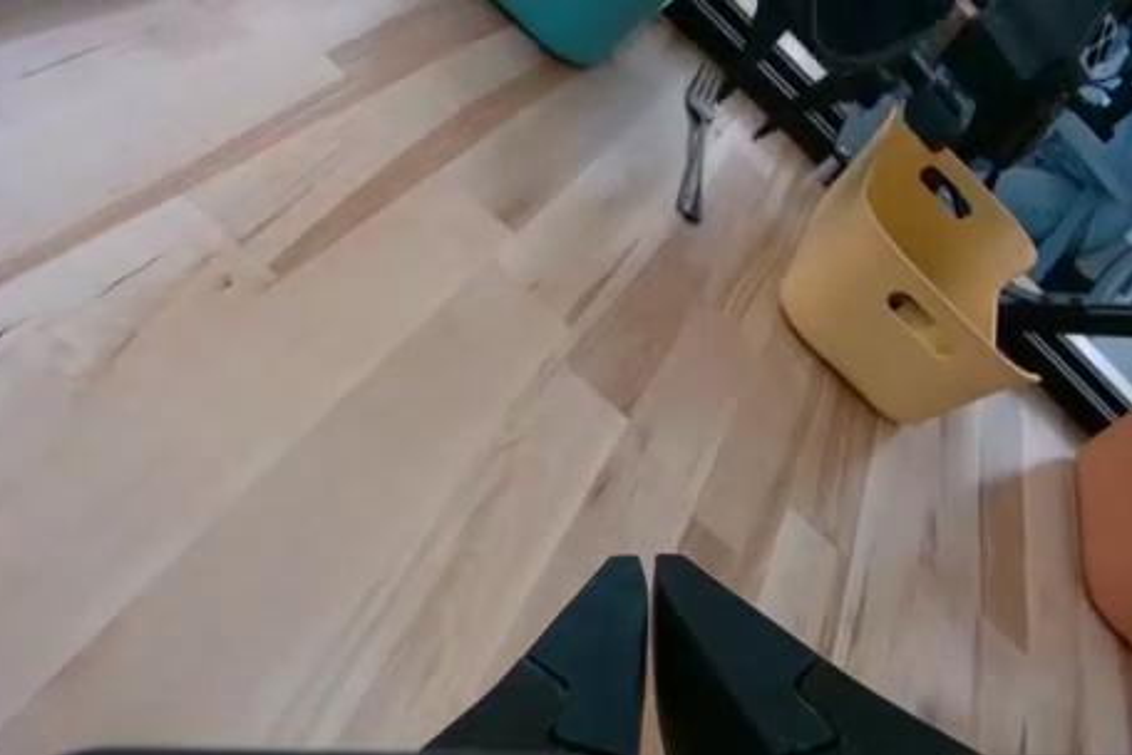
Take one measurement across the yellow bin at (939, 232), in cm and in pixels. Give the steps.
Real size ~ 14.5 cm
Opposite edges: (827, 194), (1018, 385)
Size in pixels = sqrt((1018 - 827)**2 + (385 - 194)**2) = 270 px
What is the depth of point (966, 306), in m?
0.556
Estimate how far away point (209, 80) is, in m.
0.308
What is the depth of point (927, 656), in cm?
38.7
